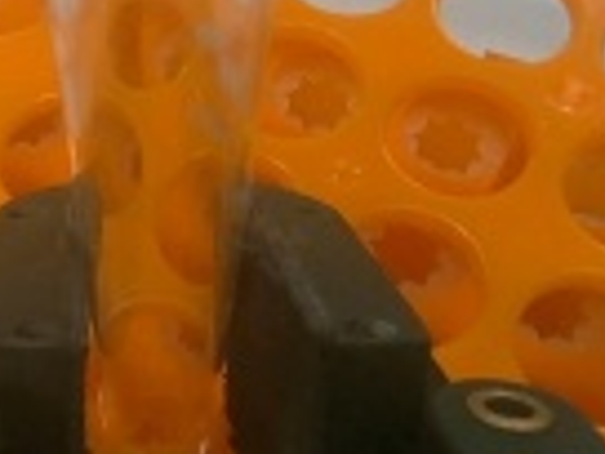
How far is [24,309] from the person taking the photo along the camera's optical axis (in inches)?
3.06

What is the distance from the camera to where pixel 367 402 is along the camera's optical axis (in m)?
0.08

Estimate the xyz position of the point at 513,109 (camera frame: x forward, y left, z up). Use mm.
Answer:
(136, -26, 15)

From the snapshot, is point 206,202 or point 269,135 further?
point 269,135

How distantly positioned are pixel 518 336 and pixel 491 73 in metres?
0.04

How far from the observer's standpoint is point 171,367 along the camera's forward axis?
0.09m

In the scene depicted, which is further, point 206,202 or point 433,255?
point 433,255

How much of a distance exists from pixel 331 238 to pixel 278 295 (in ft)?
0.04

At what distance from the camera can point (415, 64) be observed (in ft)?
0.45

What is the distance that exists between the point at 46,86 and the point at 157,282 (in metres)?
0.06

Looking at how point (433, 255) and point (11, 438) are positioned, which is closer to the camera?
point (11, 438)

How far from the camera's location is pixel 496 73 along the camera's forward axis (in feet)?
0.45

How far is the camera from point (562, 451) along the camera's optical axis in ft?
0.24

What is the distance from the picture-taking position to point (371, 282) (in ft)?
0.28

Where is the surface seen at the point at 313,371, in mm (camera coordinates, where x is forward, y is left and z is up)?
(78, -1, -11)

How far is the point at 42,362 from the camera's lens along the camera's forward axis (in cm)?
7.4

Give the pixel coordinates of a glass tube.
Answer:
(162, 37)
